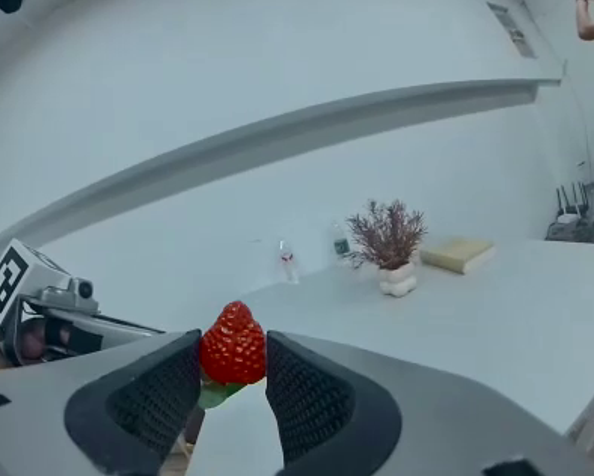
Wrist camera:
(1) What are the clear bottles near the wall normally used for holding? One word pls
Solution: Drinks
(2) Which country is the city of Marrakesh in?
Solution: Marrakesh is in Morocco.
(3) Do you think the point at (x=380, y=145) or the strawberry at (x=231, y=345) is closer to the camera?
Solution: strawberry at (x=231, y=345)
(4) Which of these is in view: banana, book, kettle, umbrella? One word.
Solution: Book
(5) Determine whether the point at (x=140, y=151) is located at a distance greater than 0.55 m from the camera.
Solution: yes
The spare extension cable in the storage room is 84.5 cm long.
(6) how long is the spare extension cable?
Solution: The spare extension cable is 84.5 cm long.
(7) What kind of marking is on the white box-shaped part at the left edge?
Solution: It has a black and white square marker pattern, like a fiducial tag.
